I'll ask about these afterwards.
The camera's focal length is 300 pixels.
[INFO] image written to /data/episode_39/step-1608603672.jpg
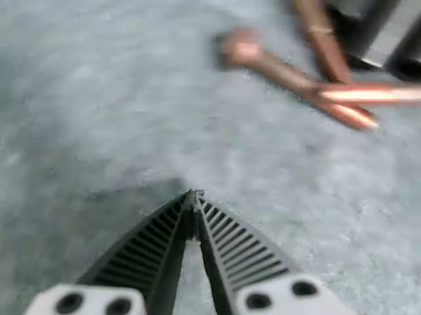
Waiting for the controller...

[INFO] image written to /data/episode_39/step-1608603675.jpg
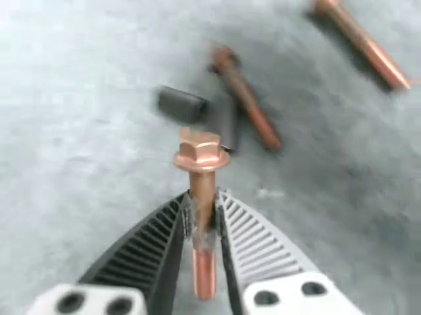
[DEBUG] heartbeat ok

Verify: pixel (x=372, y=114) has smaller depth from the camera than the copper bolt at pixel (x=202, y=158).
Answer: nope
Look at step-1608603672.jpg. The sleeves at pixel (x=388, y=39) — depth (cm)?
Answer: 13.2 centimetres
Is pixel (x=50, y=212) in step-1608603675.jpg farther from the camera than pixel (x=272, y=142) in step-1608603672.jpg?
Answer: yep
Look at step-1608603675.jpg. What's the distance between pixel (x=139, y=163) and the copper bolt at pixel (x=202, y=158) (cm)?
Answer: 12.3 centimetres
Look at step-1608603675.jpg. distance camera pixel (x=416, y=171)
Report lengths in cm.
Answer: 15.3 centimetres
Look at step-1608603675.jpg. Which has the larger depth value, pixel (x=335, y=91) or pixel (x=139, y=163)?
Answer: pixel (x=139, y=163)
